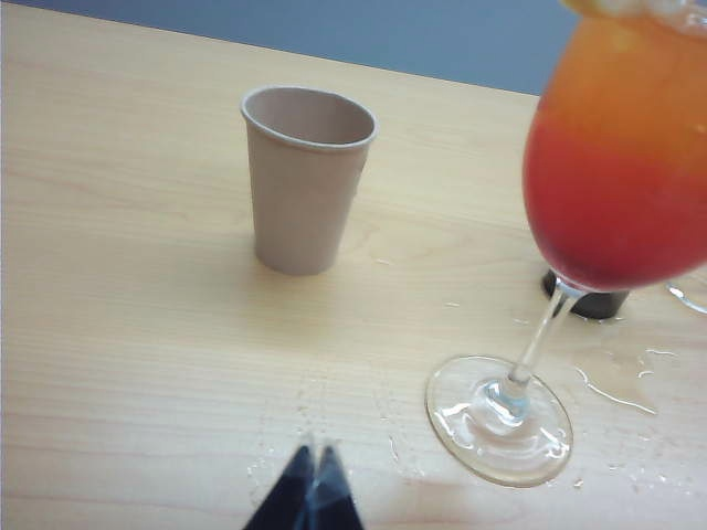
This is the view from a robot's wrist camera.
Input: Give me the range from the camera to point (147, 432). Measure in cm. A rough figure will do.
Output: Around 21 centimeters
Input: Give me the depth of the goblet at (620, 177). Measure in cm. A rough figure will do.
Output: Around 14 centimeters
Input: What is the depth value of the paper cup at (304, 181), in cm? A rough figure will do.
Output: Around 26 centimeters
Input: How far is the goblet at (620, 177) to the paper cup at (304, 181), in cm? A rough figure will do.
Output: Around 16 centimeters
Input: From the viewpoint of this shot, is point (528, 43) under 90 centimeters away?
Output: Yes
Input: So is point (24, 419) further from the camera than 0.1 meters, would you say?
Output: Yes
